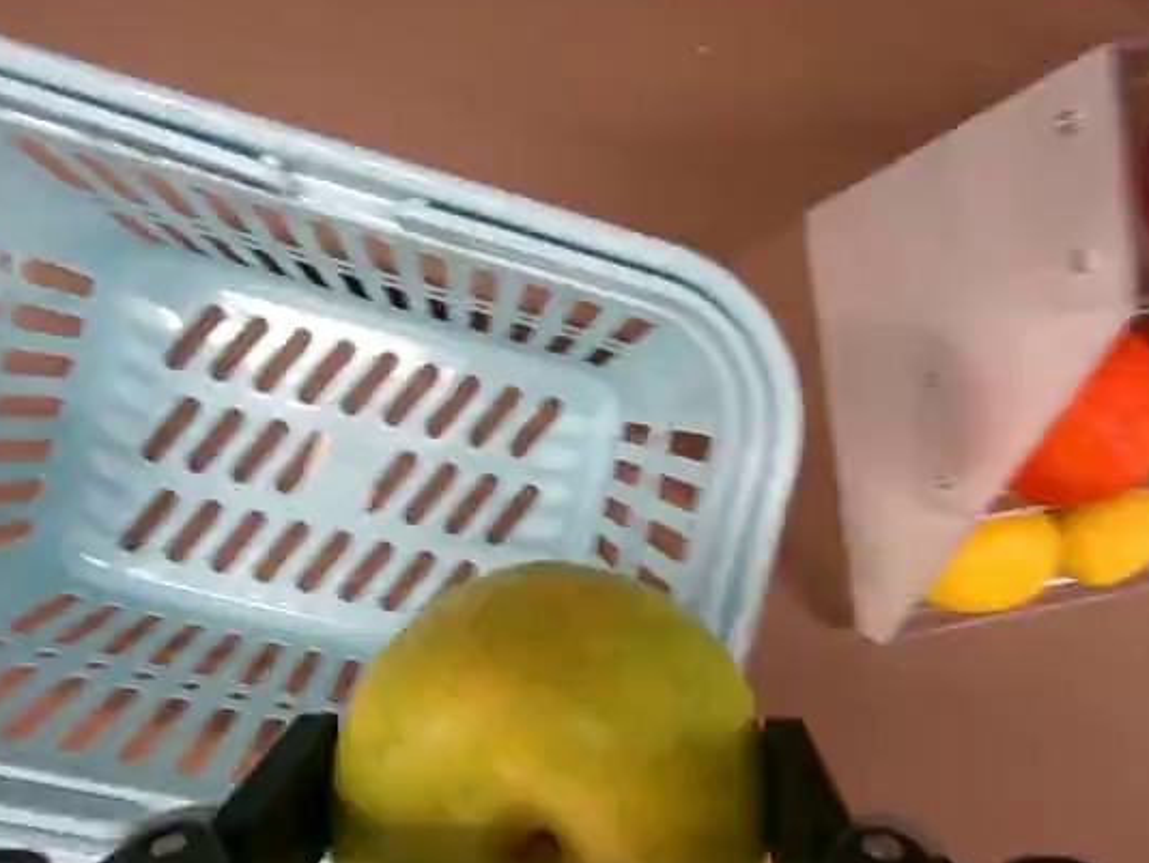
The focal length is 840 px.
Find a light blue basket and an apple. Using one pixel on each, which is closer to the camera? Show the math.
Light blue basket: at (259, 382), depth: about 41.5 cm
Apple: at (545, 777), depth: about 12.3 cm
Compare the depths: 12.3 < 41.5
Answer: apple
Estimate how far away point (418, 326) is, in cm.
42.2
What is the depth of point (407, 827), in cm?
12.7
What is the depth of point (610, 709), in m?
0.13
